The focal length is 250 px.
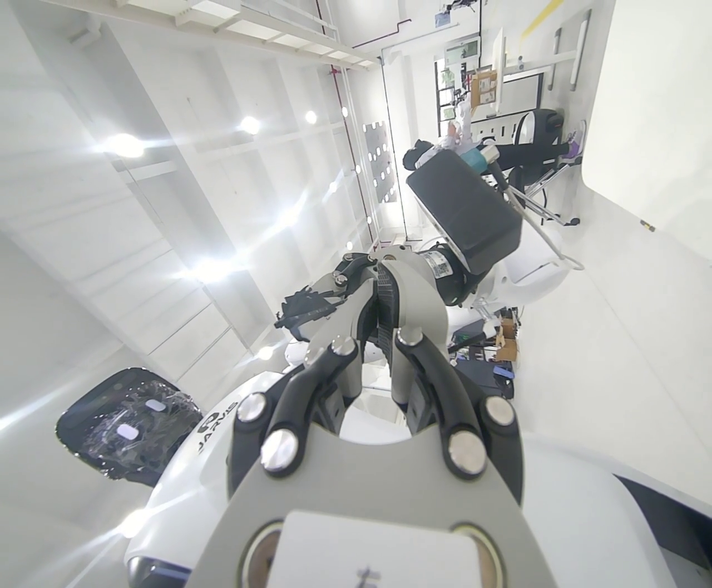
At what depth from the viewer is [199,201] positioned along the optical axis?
129.04 inches

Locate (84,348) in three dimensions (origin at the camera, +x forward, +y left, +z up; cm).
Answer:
(264.8, 313.3, -79.0)

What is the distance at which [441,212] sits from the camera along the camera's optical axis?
13.2 centimetres

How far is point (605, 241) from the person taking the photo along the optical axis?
5.600ft

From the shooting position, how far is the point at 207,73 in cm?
321.2

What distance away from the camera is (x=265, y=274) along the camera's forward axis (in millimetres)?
4082

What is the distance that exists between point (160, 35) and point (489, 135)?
12.959 feet

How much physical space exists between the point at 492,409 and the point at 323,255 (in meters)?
5.44

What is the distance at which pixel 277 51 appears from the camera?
13.280ft

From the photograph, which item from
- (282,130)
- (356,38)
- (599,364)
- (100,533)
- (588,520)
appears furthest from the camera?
(356,38)

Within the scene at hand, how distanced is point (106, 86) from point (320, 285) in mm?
4136

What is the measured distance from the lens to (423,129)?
5.86 metres

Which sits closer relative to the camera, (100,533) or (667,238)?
(667,238)

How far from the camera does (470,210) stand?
0.413 ft

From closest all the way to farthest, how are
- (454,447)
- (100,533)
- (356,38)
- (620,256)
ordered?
(454,447) < (620,256) < (100,533) < (356,38)

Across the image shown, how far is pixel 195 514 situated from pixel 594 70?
114.25 inches

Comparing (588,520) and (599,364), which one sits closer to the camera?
(588,520)

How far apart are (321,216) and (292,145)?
1.39 meters

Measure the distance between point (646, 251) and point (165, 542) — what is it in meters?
2.02

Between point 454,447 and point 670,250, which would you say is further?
point 670,250

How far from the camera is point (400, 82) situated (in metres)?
5.57

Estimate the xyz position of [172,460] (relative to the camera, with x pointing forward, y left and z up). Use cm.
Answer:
(35.8, 29.5, -26.8)

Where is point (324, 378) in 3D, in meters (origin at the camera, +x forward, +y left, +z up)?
(0.076, 0.016, -0.032)
